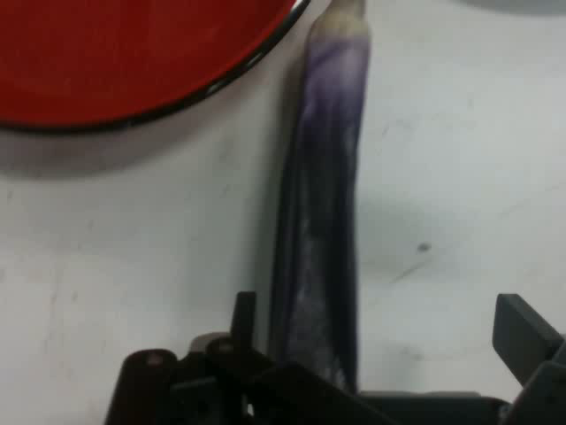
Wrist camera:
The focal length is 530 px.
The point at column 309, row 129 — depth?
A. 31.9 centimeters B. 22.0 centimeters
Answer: B
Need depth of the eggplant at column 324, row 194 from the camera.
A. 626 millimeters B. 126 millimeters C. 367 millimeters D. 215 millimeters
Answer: D
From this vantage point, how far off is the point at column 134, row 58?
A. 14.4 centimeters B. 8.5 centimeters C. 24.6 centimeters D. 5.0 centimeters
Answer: C
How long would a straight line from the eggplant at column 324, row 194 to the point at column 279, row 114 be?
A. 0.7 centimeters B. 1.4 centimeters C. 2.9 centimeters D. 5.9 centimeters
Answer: D
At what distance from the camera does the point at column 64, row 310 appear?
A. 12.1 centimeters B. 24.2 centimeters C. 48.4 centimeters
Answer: B
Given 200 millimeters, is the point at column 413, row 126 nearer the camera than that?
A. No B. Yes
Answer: A
